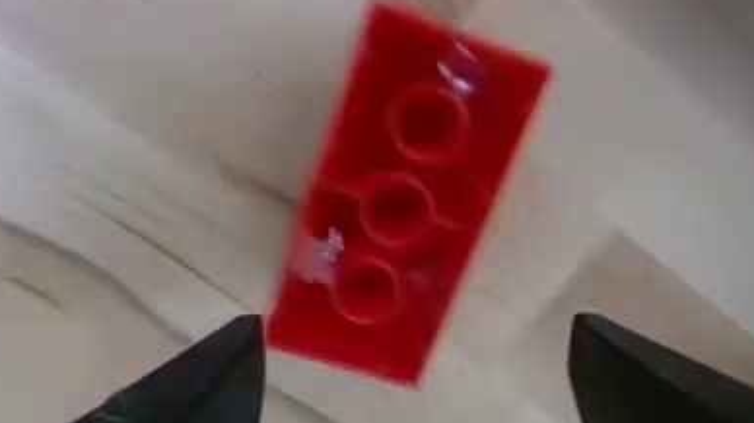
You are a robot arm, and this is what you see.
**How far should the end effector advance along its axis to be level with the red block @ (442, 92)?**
About 0.011 m, forward only.

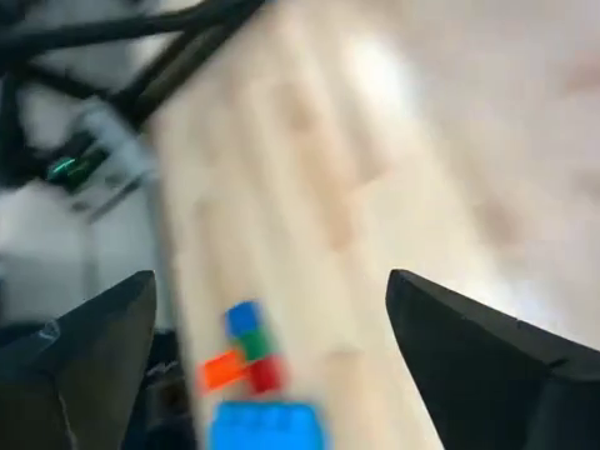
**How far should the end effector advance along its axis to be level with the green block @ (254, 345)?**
About 0.256 m, forward only.

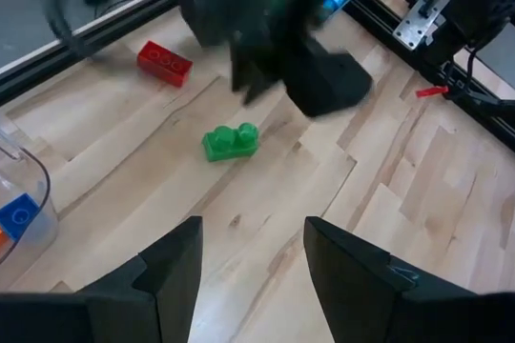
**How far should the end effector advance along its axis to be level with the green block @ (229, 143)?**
About 0.266 m, forward only.

